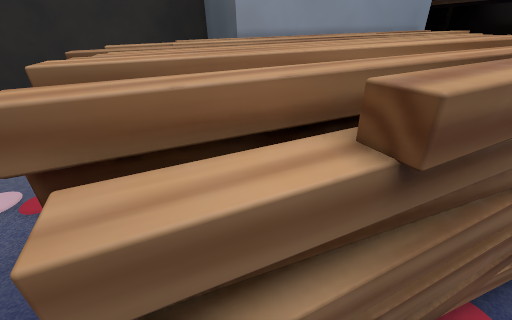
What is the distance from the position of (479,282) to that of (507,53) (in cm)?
39.6

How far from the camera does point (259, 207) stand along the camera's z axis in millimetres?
157

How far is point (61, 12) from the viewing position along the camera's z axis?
129.6 cm

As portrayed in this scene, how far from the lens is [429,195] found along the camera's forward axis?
0.792 ft

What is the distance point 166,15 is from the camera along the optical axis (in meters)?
1.470

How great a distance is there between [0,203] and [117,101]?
108.6 cm

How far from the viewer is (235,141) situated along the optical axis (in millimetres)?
280

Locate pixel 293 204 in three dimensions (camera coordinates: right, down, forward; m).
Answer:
(0.025, 0.030, 0.169)

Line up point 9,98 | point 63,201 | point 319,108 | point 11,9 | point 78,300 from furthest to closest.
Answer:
point 11,9 > point 319,108 > point 9,98 > point 63,201 > point 78,300

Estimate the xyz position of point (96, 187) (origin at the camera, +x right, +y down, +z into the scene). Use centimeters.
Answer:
(-11.1, 1.9, 17.5)

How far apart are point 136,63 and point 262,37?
33.09 inches

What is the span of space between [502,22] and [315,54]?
2.194 m

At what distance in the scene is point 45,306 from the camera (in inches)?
4.95

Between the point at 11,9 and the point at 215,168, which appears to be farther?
the point at 11,9

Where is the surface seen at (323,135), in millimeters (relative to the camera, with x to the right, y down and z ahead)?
(66, -24, 247)

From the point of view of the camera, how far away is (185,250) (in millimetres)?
147

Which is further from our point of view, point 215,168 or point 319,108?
point 319,108

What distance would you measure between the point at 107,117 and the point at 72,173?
0.084 metres

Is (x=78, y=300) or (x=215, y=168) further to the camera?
(x=215, y=168)

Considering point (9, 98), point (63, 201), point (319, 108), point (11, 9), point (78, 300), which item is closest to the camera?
point (78, 300)

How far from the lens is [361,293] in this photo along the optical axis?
249mm

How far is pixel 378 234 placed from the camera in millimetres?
296

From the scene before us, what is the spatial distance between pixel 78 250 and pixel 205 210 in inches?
2.55
